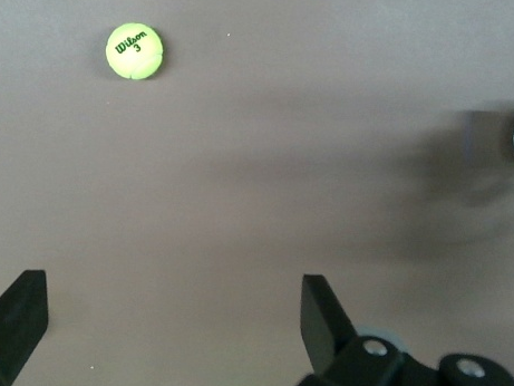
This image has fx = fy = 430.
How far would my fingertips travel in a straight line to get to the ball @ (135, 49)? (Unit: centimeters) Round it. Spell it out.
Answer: thirty-eight centimetres
